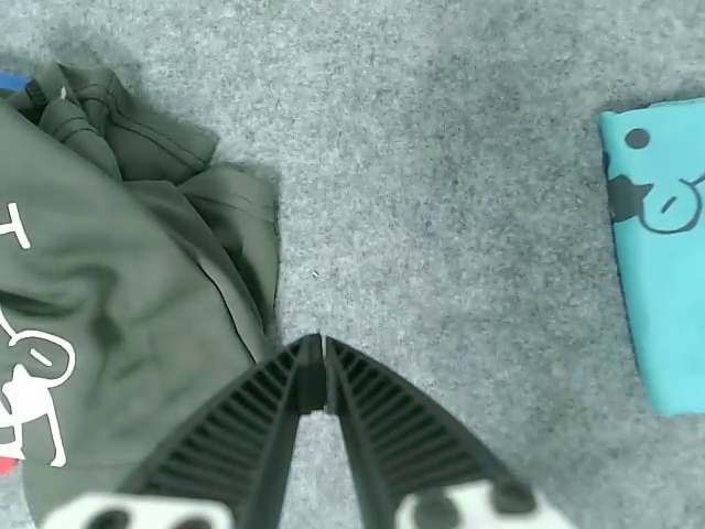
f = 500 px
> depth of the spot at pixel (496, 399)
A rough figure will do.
~27 centimeters
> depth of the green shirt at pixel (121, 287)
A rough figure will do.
~22 centimeters
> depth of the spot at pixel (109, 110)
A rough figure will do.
~24 centimeters
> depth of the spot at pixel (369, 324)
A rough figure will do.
~27 centimeters
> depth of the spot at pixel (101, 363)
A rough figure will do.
~22 centimeters
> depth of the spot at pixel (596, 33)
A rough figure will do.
~25 centimeters
